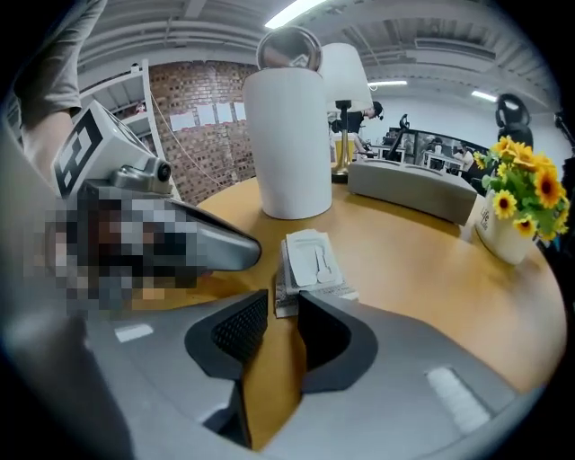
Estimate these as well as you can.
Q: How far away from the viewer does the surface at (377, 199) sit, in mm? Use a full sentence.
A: Measured from the camera, the surface at (377, 199) is 244 millimetres away.
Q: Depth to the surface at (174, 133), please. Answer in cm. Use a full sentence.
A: The surface at (174, 133) is at a depth of 122.5 centimetres.
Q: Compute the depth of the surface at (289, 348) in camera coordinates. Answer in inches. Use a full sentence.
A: From the lens, the surface at (289, 348) is about 2.8 inches away.
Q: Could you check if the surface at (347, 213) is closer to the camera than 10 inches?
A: Yep.
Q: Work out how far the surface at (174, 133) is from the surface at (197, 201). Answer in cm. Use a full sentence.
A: From the surface at (174, 133) to the surface at (197, 201) it is 97.8 centimetres.
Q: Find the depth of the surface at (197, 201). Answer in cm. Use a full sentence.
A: From the viewpoint of this photo, the surface at (197, 201) is 175.5 centimetres away.
